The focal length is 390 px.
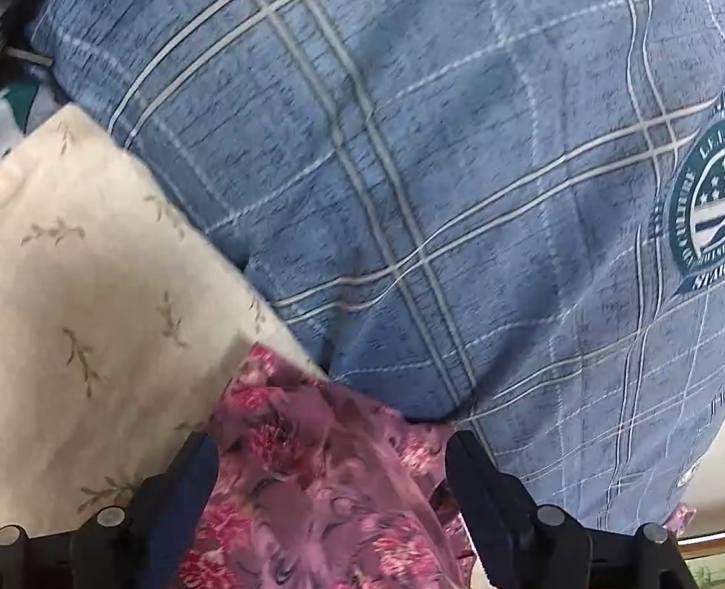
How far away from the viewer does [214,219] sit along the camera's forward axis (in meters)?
0.18

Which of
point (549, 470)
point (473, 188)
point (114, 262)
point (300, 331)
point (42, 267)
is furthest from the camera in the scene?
point (549, 470)

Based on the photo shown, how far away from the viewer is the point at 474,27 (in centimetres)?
12.2

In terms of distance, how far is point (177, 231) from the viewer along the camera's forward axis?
16.3 cm

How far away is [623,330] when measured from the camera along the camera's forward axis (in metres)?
0.22

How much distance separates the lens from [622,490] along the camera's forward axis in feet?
1.30

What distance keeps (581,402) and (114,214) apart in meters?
0.33

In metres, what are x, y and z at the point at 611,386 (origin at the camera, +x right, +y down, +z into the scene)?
(0.195, 0.066, 0.255)

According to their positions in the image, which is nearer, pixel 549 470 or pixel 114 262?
pixel 114 262

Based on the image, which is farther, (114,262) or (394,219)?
(394,219)

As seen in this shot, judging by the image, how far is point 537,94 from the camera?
0.450 ft

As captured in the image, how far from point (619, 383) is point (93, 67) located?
387 millimetres

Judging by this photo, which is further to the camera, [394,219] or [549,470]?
[549,470]

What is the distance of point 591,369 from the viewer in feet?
0.79

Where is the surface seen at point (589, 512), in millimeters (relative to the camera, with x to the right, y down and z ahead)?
(343, 308, 439)

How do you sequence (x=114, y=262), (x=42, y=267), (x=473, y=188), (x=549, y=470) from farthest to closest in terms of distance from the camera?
(x=549, y=470) → (x=473, y=188) → (x=114, y=262) → (x=42, y=267)

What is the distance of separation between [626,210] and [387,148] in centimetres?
12.6

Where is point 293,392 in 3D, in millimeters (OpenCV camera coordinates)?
(-33, 47, 183)

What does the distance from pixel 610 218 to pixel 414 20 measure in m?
0.13

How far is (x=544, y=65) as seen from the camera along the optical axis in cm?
12.9

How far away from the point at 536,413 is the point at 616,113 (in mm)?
225

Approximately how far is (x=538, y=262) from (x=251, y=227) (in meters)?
0.15

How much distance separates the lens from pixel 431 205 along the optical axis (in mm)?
175
